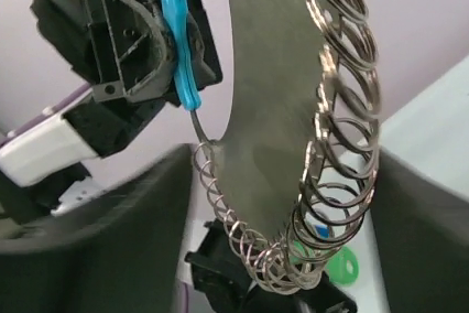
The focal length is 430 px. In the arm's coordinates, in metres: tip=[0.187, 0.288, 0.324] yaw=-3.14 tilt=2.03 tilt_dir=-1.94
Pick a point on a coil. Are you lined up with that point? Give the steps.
Coil: pixel (287, 263)
Where the gripper would land if lowered vertically: (277, 152)
Gap right in the picture ≈ -0.018 m (measured in the arm's xy plane; from this camera angle, the point appears right of the landing spot)
Gap up in the picture ≈ -0.014 m
Picture right, in the arm's axes = (cos(yaw), sin(yaw)) = (cos(-3.14), sin(-3.14)) = (-1.000, -0.002)
Picture up, in the arm's axes = (-sin(yaw), cos(yaw)) = (0.002, -1.000)
Move = gap right × picture right + gap up × picture up = -0.018 × (-1.000, -0.002) + (-0.014) × (0.002, -1.000) = (0.018, 0.014) m
New position = tip + move = (0.187, 0.288) + (0.018, 0.014) = (0.205, 0.302) m
Length of the move = √(0.018² + 0.014²) = 0.023 m
Lined up (within 0.02 m)? 0.023 ≥ 0.02, so no
